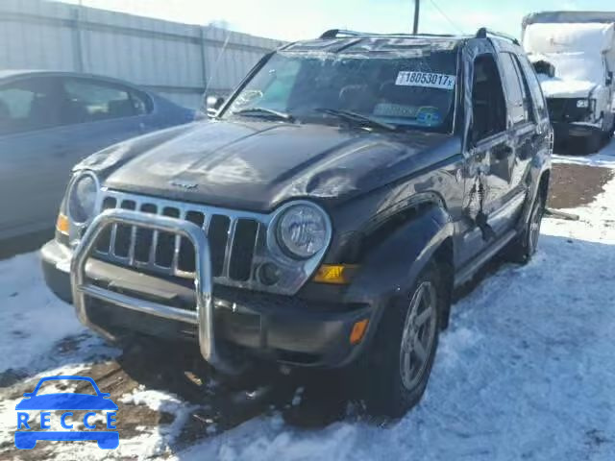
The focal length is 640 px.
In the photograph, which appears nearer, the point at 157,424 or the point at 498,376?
the point at 157,424

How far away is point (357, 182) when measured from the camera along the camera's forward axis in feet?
9.33

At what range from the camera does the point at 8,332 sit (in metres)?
3.90

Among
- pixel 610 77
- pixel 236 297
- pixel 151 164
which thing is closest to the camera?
pixel 236 297

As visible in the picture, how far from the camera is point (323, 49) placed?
446 centimetres

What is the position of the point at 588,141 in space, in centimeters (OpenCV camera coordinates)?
(606, -192, 1379)

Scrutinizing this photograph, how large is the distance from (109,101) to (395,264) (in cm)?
434

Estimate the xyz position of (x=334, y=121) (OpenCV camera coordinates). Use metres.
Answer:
(0.16, -0.65, 3.84)

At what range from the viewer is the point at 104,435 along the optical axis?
2939mm

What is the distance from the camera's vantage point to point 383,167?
3027 millimetres

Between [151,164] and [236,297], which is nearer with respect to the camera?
[236,297]

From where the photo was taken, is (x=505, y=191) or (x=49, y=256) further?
(x=505, y=191)

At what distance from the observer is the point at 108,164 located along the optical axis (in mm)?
3242

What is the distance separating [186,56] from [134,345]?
1190 cm

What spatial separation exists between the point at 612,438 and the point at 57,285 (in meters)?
2.81

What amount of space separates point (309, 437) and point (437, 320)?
953 mm

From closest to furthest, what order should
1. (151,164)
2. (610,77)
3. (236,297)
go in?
(236,297), (151,164), (610,77)

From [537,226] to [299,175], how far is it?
150 inches

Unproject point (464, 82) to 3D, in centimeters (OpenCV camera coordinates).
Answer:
(96, -91, 392)

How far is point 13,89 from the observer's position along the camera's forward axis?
17.9 feet

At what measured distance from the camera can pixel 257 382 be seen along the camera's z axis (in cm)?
341

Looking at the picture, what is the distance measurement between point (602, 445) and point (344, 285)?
57.2 inches

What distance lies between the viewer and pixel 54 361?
11.8 ft
